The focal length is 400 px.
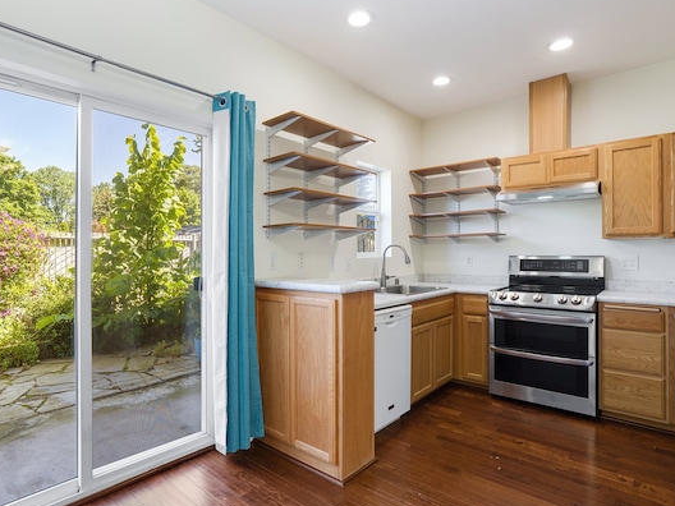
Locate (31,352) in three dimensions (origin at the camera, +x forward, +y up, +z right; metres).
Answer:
(1.83, -0.48, -1.48)

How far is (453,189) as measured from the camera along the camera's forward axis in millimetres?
4239

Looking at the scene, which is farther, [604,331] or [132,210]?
[604,331]

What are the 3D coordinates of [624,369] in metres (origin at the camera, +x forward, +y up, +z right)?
(3.04, -0.87, 2.11)

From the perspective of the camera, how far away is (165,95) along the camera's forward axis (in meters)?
2.26

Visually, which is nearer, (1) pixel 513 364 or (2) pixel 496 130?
(1) pixel 513 364

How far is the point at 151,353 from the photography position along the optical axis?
2.30 meters

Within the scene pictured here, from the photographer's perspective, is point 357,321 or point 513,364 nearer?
point 357,321

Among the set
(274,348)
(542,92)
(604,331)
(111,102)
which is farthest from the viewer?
(542,92)

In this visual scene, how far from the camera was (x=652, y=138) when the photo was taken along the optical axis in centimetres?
317

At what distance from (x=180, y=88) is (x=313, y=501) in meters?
2.43

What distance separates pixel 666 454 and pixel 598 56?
2931 millimetres

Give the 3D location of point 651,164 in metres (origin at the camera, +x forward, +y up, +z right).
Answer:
(3.17, 0.68, 2.40)

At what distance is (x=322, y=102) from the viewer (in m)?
3.32

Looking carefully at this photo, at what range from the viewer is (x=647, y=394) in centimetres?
294

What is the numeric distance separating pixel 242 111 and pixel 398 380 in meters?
2.11

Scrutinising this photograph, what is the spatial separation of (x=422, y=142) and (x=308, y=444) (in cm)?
361

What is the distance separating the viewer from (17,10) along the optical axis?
170 centimetres

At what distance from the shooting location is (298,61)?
3.10 metres

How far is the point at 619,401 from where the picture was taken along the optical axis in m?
3.04

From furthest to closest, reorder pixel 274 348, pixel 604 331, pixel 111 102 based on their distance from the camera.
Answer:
pixel 604 331 > pixel 274 348 > pixel 111 102

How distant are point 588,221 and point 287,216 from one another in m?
2.74

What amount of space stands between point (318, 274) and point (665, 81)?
328 cm
